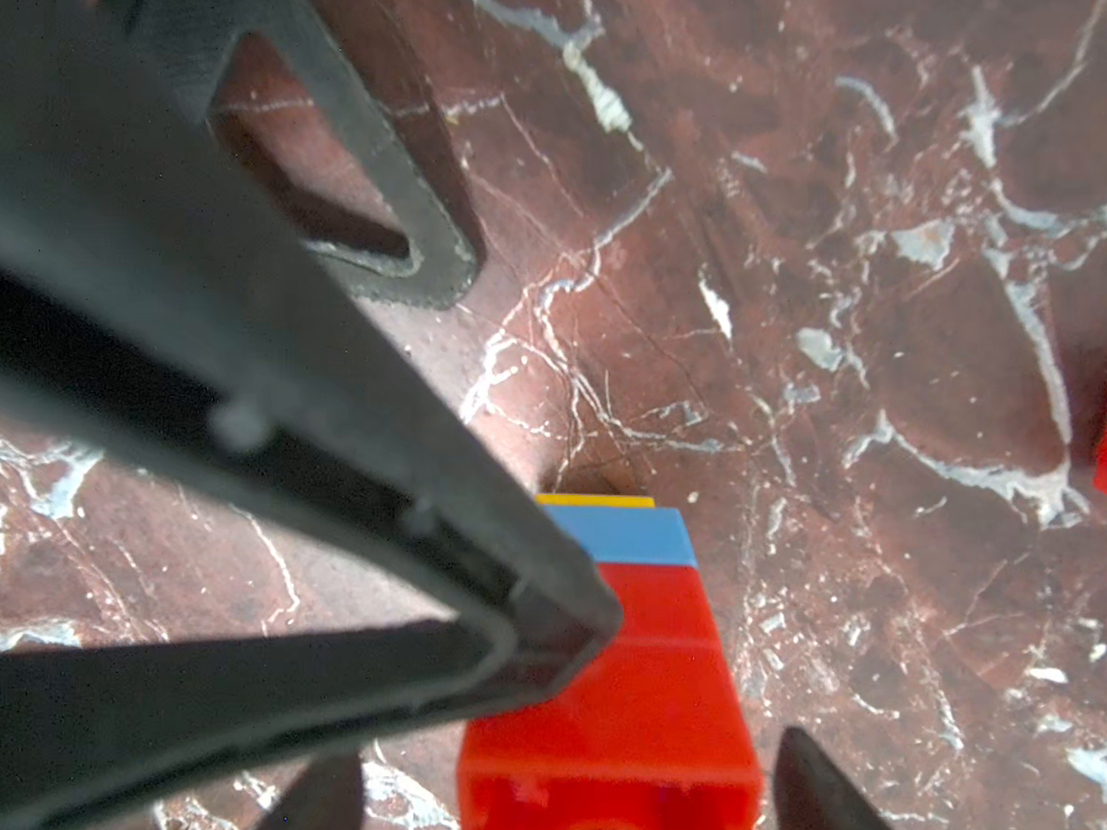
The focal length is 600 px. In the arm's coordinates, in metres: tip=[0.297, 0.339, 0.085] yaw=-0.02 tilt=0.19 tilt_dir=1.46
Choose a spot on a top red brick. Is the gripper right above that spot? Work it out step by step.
Top red brick: pixel (605, 769)
Spot straight below the gripper: (572, 756)
Gap right in the image: about 0.004 m
Gap up in the image: about 0.023 m, ignoring height (the point only appears below the landing spot because of the viewpoint)
Image right, in the arm's axes = (cos(yaw), sin(yaw)) = (cos(-0.02), sin(-0.02)) = (1.000, -0.020)
Image up, in the arm's axes = (-sin(yaw), cos(yaw)) = (0.020, 1.000)
Move = gap right * image right + gap up * image up = 0.004 * (1.000, -0.020) + 0.023 * (0.020, 1.000) = (0.004, 0.023) m
New position = tip + move = (0.297, 0.339) + (0.004, 0.023) = (0.301, 0.362) m
Length of the move = sqrt(0.004^2 + 0.023^2) = 0.023 m
Lined up (within 0.02 m)? 0.023 >= 0.02, so no
